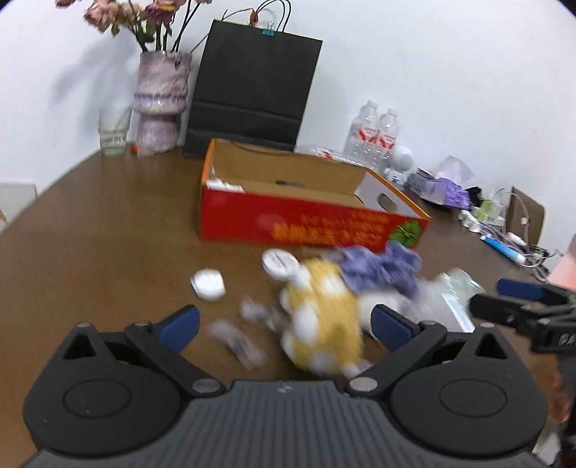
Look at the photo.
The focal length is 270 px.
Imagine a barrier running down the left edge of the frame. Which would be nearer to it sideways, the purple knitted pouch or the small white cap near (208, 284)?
the small white cap
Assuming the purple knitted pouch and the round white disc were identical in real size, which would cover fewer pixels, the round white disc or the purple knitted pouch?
the round white disc
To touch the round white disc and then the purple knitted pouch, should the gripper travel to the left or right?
right
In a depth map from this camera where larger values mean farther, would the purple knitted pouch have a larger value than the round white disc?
no
